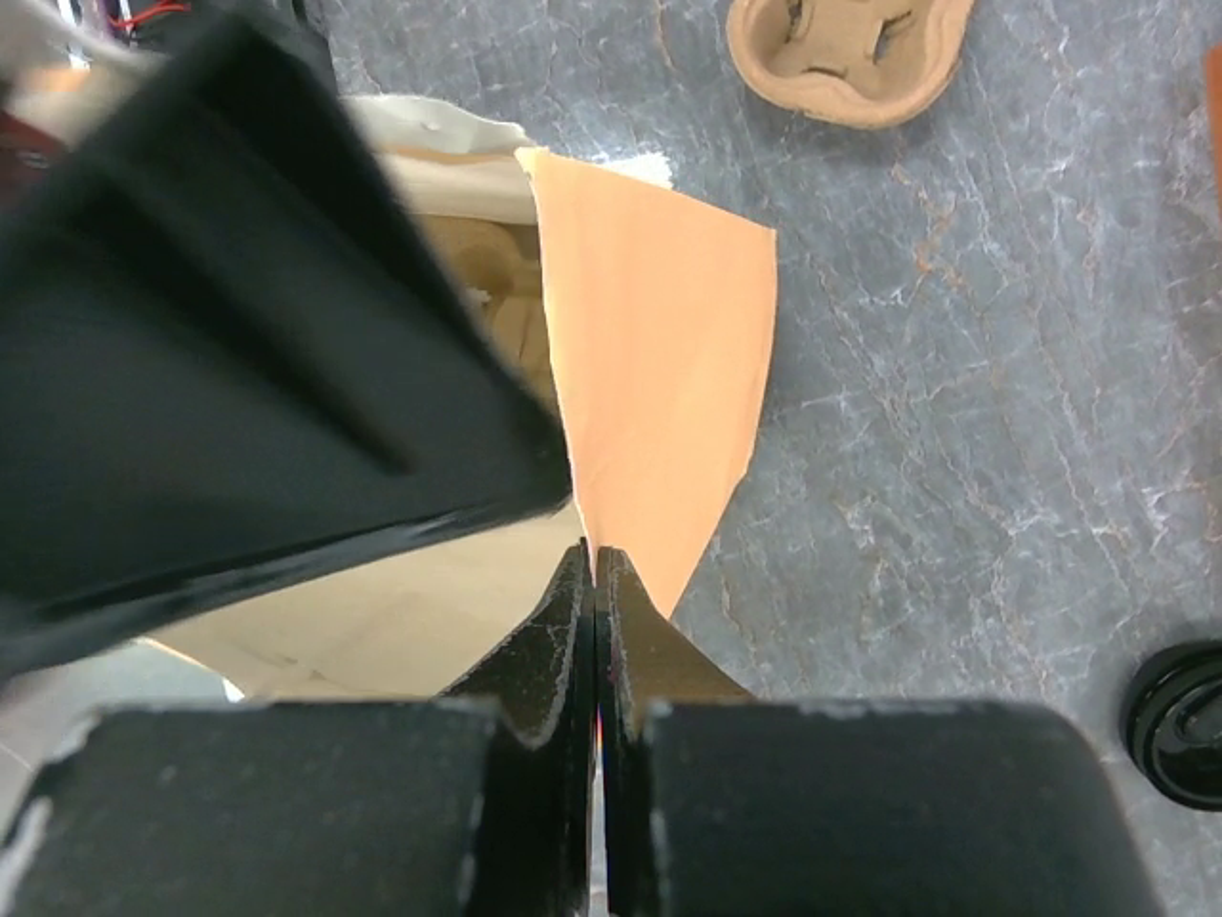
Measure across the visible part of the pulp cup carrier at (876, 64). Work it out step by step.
Physical size ≈ 9.9 cm
Opposite edges: (736, 64), (955, 64)
Apparent size = 955 - 736 = 219 px
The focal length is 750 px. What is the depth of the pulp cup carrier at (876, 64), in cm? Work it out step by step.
Depth = focal length × physical size / apparent size = 750 × 9.9 / 219 = 33.9 cm
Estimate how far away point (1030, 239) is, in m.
0.387
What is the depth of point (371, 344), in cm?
10.7
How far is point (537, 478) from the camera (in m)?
0.138
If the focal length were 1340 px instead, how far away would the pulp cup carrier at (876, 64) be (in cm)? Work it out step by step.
Depth = focal length × physical size / apparent size = 1340 × 9.9 / 219 = 60.6 cm
